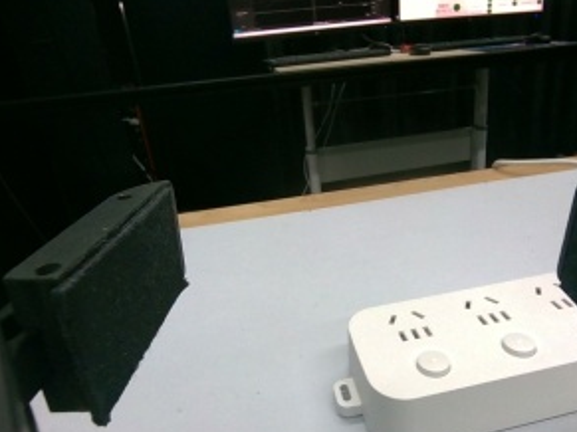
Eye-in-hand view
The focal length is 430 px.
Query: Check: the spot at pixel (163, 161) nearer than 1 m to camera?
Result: nope
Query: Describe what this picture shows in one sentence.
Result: A white power strip sits on a pale tabletop between dark gripper jaws, with a desk holding monitors in the dim background.
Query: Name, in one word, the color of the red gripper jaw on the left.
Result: Black
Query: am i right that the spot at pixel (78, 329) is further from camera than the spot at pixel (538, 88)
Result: nope
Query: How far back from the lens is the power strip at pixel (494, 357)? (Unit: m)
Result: 0.2 m
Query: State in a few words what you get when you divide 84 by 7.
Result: It equals twelve
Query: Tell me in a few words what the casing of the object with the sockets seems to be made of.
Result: Hard, smooth plastic
